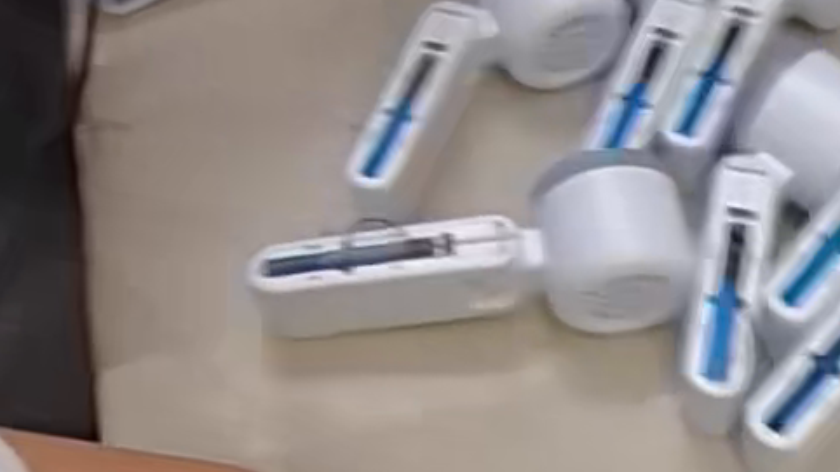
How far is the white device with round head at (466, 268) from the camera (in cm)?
48.4
